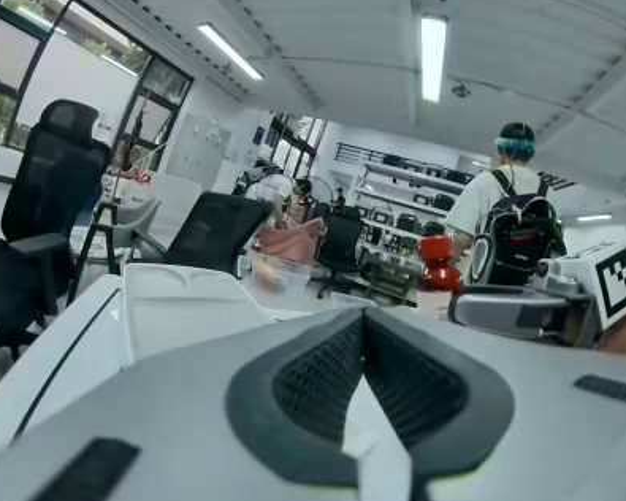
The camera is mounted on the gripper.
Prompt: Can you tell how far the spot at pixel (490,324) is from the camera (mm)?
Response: 159 mm

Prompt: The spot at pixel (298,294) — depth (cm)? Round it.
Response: 266 cm

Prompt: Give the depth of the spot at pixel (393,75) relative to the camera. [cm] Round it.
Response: 231 cm

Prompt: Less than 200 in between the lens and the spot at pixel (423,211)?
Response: yes

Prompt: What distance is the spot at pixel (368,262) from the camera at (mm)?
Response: 3155 mm

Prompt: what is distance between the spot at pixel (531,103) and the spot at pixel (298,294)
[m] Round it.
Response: 3.46 m

